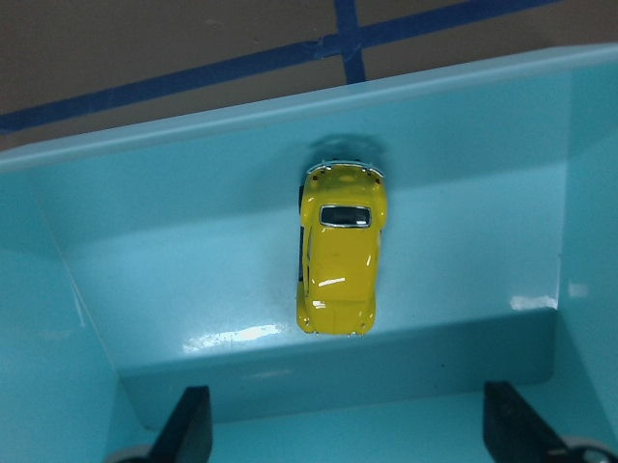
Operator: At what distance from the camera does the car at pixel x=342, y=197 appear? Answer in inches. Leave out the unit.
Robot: 8.9
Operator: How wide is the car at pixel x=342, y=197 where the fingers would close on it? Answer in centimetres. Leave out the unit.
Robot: 4.2
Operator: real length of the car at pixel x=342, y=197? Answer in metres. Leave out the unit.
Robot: 0.099
